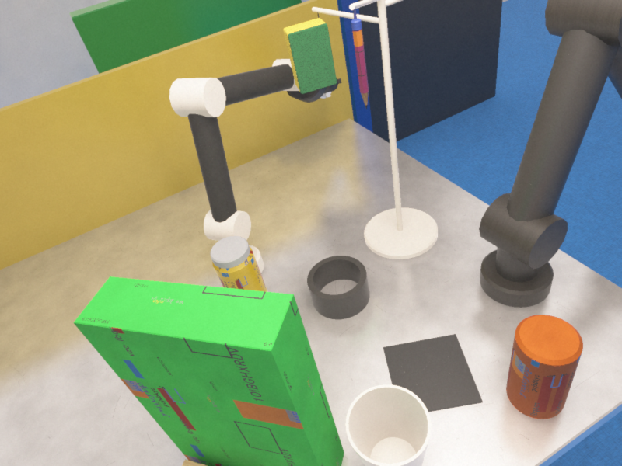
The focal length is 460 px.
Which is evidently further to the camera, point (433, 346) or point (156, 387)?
point (433, 346)

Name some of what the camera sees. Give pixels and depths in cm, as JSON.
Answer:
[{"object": "sponge", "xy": [310, 55], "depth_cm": 66.8}, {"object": "tile", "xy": [433, 372], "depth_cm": 61.6}, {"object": "can", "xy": [543, 365], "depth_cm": 47.7}]

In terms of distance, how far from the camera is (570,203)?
169.8cm

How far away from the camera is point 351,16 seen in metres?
0.62

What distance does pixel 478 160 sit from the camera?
201.0cm

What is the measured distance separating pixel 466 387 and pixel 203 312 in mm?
386

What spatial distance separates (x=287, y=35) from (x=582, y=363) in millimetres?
595

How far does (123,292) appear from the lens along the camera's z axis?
1.354ft

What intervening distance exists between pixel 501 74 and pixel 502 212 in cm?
229.9

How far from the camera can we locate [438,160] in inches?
81.43

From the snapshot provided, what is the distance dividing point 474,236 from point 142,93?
71.2 cm

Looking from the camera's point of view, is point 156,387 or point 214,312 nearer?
point 214,312

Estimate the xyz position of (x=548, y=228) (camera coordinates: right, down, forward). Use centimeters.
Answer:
(30.3, -0.5, 58.3)

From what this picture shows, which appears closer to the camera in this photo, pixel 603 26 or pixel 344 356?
pixel 603 26

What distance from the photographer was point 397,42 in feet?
6.43

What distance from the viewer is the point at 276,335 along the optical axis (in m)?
0.34

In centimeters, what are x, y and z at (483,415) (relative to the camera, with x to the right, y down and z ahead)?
(21.3, 22.5, 56.4)

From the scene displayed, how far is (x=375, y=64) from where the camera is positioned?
1965 mm
